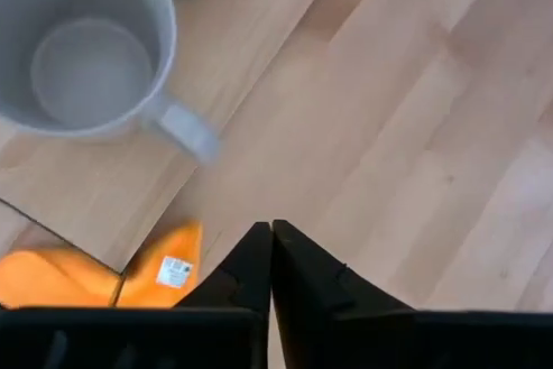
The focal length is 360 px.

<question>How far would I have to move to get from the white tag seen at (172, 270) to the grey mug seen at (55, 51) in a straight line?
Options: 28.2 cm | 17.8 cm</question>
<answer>17.8 cm</answer>
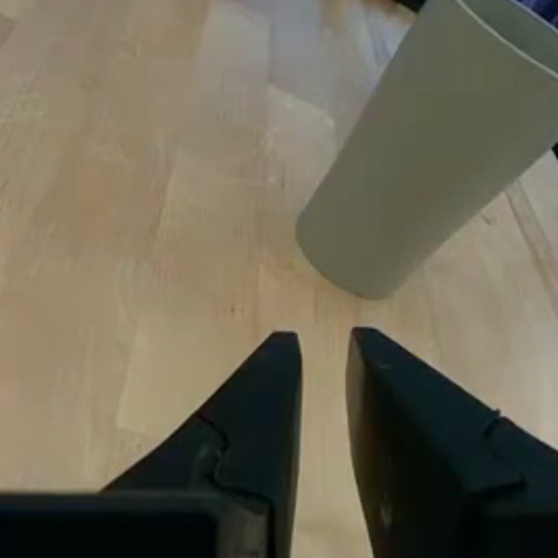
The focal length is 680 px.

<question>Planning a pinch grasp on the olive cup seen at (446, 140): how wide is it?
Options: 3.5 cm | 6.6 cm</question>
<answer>6.6 cm</answer>
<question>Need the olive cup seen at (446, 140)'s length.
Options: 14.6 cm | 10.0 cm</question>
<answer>14.6 cm</answer>
